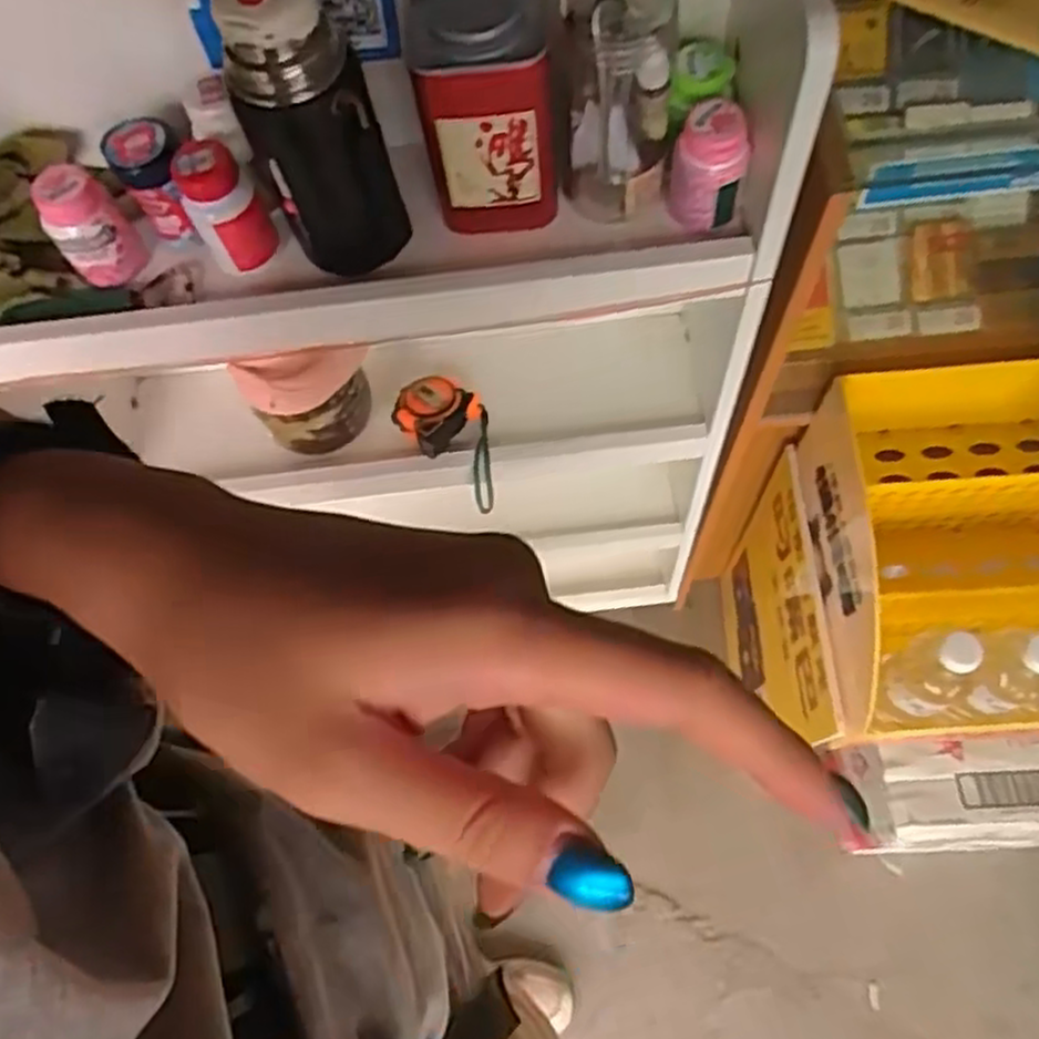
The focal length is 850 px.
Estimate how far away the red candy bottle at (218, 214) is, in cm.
58.6
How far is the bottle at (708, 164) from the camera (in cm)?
56.0
